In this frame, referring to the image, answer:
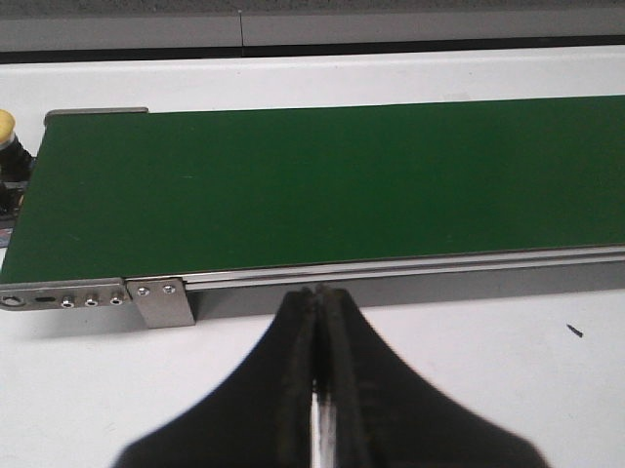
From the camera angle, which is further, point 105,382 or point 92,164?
point 92,164

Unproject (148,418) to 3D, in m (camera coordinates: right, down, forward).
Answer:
(-0.107, 0.134, 0.314)

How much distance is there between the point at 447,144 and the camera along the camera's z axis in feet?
1.243

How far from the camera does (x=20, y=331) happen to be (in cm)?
34.2

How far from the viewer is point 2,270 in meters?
0.294

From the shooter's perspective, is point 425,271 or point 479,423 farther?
point 425,271

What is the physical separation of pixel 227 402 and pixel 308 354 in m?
0.024

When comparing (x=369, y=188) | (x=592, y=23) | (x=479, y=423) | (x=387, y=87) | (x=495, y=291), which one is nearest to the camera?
(x=479, y=423)

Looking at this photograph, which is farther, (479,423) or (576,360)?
(576,360)

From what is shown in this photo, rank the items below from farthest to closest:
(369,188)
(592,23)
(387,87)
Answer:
(592,23) → (387,87) → (369,188)

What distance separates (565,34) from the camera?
0.585m

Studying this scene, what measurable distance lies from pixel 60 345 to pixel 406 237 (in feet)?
0.830

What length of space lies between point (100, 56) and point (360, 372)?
54.7 cm

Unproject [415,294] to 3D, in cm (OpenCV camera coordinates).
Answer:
(8.1, 6.5, 37.9)

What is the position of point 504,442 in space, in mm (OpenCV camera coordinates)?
(24, 29, 60)

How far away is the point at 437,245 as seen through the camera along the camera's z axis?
0.321 metres

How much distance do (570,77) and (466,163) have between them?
276mm

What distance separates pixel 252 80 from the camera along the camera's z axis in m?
0.518

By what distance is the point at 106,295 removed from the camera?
0.978ft

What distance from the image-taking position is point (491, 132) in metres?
0.389

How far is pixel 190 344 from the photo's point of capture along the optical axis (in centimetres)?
34.4

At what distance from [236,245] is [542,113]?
10.95 inches

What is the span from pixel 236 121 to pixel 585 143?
278mm
